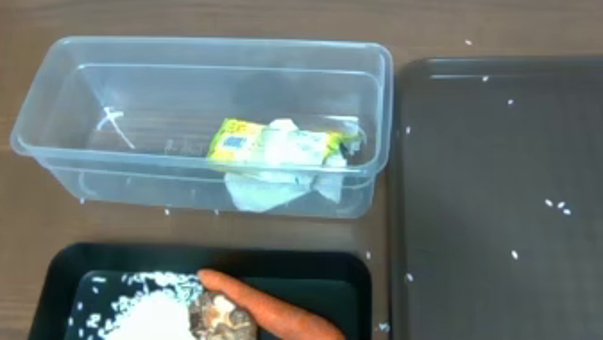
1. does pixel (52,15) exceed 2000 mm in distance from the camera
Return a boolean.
False
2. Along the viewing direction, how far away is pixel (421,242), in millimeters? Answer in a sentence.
Measured from the camera, pixel (421,242) is 508 mm away.
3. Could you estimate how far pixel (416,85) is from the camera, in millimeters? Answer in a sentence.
Pixel (416,85) appears at a camera distance of 599 mm.
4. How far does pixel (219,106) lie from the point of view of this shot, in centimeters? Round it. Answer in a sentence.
From the viewpoint of this photo, pixel (219,106) is 59 cm away.
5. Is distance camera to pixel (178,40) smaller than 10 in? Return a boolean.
False
